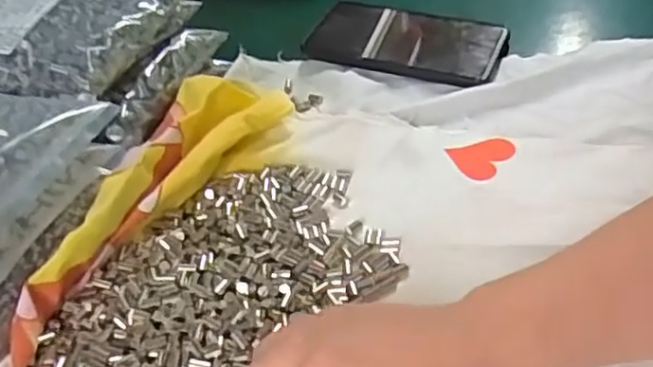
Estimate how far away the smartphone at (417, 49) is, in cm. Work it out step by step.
Edges: (314, 28), (503, 58)
True span across the view ≈ 15.9 cm
Apparent span = sqrt((503 - 314)^2 + (58 - 28)^2) = 191 px
Focal length ≈ 650 px
Depth = focal length * true span / apparent span = 650 * 15.9 / 191 = 54.1 cm
